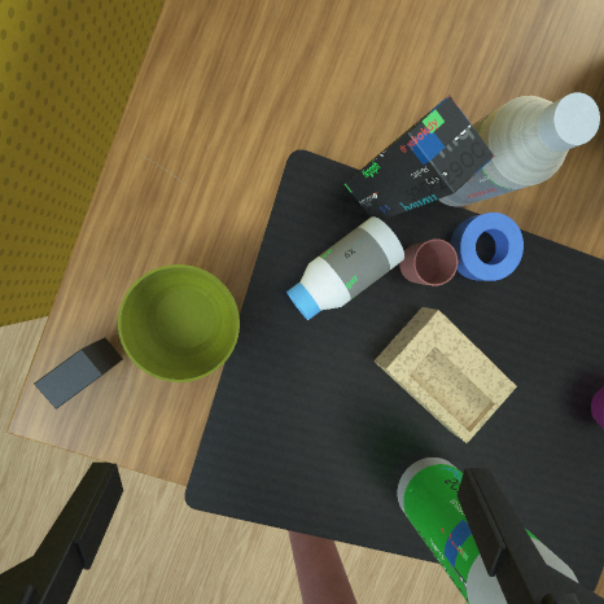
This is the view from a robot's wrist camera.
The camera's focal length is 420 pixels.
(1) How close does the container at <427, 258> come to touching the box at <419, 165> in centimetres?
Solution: 3.6
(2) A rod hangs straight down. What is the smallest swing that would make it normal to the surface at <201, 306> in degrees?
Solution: 0
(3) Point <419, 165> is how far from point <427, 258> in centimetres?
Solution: 14.4
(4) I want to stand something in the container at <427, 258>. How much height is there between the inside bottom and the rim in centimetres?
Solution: 2.8
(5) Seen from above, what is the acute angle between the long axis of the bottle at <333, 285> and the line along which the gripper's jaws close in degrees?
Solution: 37
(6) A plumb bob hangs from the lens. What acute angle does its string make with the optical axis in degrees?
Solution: 10
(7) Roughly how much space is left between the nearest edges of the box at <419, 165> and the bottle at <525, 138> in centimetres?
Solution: 2.8
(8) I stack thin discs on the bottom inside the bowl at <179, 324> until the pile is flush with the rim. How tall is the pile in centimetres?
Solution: 3.8
